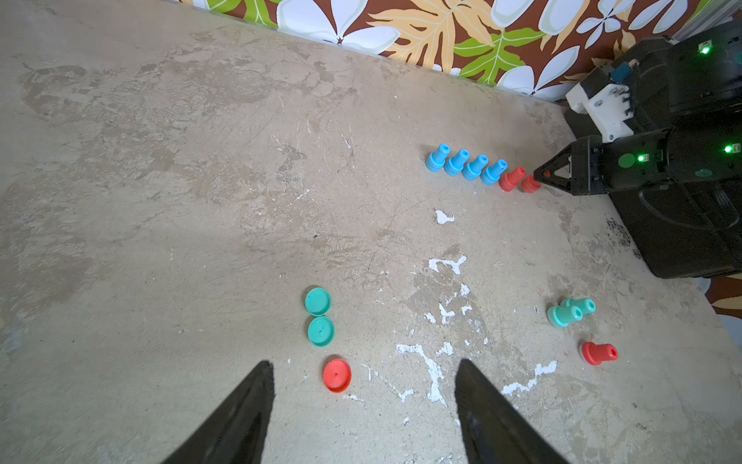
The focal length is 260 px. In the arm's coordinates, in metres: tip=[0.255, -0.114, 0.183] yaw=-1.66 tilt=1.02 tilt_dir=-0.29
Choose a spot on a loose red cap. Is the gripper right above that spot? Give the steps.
Loose red cap: pixel (337, 375)
Where the gripper would land: (309, 383)
Error right in the image ≈ 0.025 m
Error up in the image ≈ 0.005 m
Image right, in the arm's axes = (cos(yaw), sin(yaw)) = (cos(-1.66), sin(-1.66)) = (-0.089, -0.996)
Image up, in the arm's axes = (-sin(yaw), cos(yaw)) = (0.996, -0.089)
Move = error right · image right + error up · image up = 0.025 · (-0.089, -0.996) + 0.005 · (0.996, -0.089) = (0.003, -0.025) m
New position = tip + move = (0.255, -0.114) + (0.003, -0.025) = (0.258, -0.139) m
Distance to move = √(0.003² + (-0.025)²) = 0.025 m
Lined up (within 0.02 m)? 0.025 ≥ 0.02, so no
